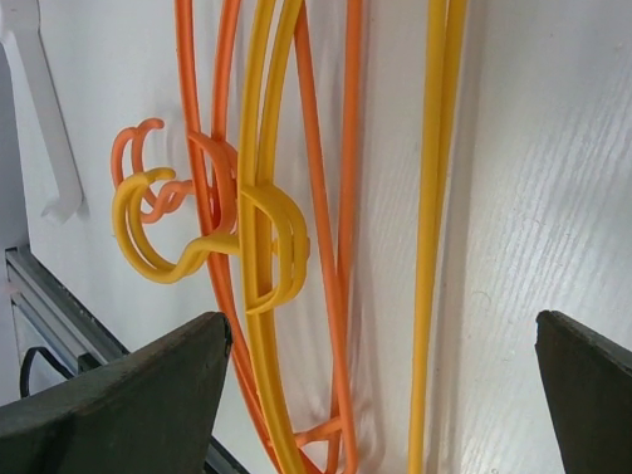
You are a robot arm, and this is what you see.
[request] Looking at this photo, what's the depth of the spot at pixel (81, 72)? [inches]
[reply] 18.0
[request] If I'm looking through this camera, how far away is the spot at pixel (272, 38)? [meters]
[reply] 0.266
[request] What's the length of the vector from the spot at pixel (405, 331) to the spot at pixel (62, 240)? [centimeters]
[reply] 42.9
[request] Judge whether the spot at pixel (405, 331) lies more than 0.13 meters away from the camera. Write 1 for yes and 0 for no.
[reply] 1
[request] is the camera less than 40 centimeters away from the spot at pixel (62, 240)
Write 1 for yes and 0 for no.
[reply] 0
